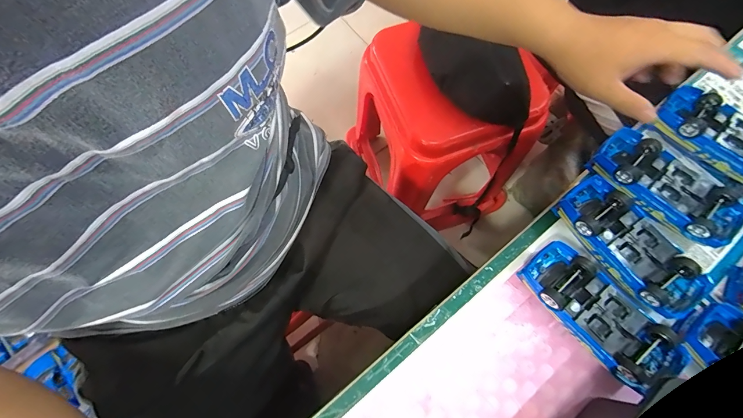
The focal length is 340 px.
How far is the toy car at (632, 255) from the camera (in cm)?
31.7
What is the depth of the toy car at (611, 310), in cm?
29.9
